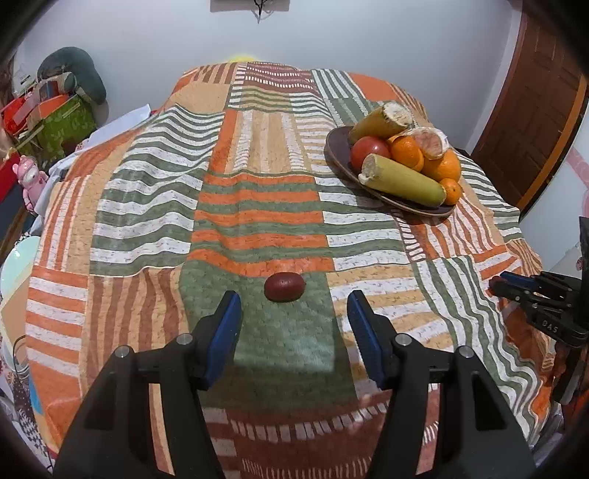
Would you say the dark red oval fruit at (283, 286) is wider than 0.58 inches?
A) No B) Yes
-> B) Yes
Length of the straight line joining the dark red oval fruit at (283, 286) and the patchwork bedspread at (224, 192)?
A) 4.4 inches B) 18.8 inches C) 9.1 inches
-> A) 4.4 inches
What's the camera depth reading for the dark plate at (336, 142)?
A) 10.7 inches B) 5.5 inches C) 1.5 inches D) 2.9 inches
-> A) 10.7 inches
Which sits closer to the camera, the dark red oval fruit at (283, 286) or the tomato at (367, 145), in this frame?
A) the dark red oval fruit B) the tomato
-> A) the dark red oval fruit
